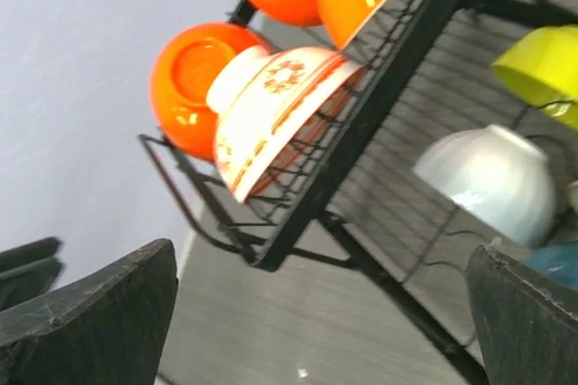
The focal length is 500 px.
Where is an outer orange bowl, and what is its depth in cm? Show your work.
Position in the image: (194, 56)
Endpoints: (170, 141), (223, 23)
Span in pixels = √((223 - 170)² + (141 - 23)²) = 129 px
Physical span ≈ 9.5 cm
Distance from the camera = focal length · physical span / span in pixels = 500 · 9.5 / 129 = 36.8 cm
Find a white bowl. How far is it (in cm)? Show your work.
Position in the image: (485, 166)
Endpoints: (442, 138), (554, 213)
Span in pixels = √((554 - 442)² + (213 - 138)²) = 135 px
Physical span ≈ 10.0 cm
Distance from the camera = focal length · physical span / span in pixels = 500 · 10.0 / 135 = 37.0 cm
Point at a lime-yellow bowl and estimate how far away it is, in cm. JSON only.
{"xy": [563, 70], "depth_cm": 35.1}
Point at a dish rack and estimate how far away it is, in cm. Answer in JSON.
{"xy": [430, 42], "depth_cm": 27.7}
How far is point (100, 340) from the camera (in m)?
0.098
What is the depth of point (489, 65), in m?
0.526
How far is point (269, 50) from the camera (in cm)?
31.7
